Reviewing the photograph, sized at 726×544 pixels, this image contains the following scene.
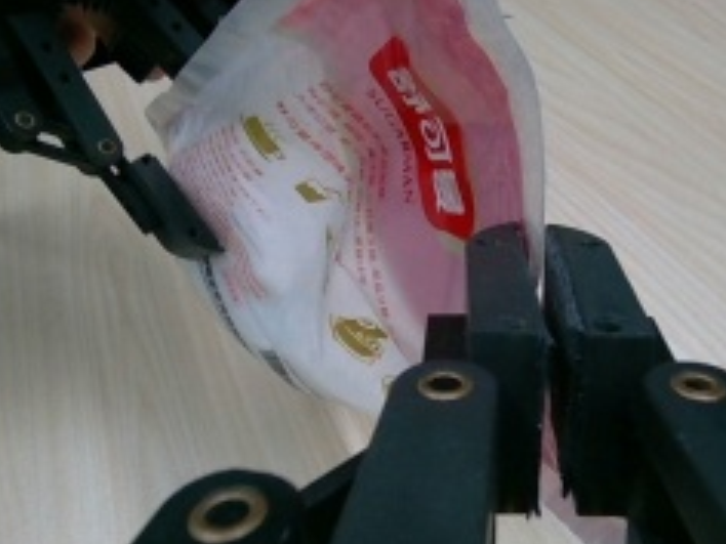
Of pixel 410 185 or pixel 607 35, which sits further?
pixel 607 35

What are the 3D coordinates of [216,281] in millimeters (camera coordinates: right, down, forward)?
(-49, 3, 241)

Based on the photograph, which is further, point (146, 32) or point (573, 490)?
point (146, 32)

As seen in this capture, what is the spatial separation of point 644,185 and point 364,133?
0.818 feet

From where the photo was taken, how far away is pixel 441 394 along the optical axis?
0.070 metres

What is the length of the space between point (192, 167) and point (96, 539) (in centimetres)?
15.7

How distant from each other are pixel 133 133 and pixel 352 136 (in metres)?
0.336

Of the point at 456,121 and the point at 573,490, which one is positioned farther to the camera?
the point at 456,121

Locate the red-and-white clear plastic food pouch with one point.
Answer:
(352, 161)

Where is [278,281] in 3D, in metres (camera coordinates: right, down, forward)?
(-0.025, 0.003, 0.212)

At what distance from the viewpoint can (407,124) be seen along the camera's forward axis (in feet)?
0.461

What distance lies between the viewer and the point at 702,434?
0.194 ft

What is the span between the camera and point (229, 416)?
0.306m

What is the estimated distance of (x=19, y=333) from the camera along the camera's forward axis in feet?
1.186

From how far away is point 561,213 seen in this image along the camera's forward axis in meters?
0.351

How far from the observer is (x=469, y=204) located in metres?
0.132

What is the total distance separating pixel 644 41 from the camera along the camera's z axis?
44.7 centimetres

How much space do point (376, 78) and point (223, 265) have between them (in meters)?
0.111
